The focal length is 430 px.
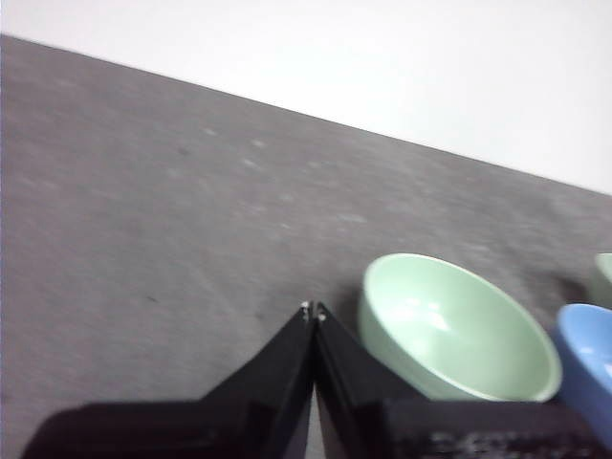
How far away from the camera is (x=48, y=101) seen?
489 mm

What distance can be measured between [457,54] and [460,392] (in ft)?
2.25

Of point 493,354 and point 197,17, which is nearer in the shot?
point 493,354

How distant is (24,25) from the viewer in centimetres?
61.9

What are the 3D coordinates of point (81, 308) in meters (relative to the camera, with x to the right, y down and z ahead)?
(-0.142, 0.048, 0.268)

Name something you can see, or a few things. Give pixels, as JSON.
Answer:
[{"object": "blue bowl", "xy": [590, 361]}]

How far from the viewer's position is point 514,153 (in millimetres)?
916

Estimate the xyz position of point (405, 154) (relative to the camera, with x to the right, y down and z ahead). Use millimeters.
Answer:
(165, -136, 775)

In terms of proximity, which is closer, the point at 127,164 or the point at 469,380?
the point at 469,380

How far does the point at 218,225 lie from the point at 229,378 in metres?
0.32

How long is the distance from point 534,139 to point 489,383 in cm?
74.9

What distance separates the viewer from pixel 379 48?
29.03 inches

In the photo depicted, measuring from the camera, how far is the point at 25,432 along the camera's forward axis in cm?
19.9

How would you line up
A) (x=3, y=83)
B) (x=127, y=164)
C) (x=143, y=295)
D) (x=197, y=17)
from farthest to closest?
(x=197, y=17) > (x=3, y=83) > (x=127, y=164) > (x=143, y=295)

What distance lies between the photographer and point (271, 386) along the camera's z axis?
84 millimetres

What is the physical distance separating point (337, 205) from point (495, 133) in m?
0.53

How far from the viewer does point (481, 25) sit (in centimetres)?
74.9

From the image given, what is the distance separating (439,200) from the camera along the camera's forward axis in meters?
0.63
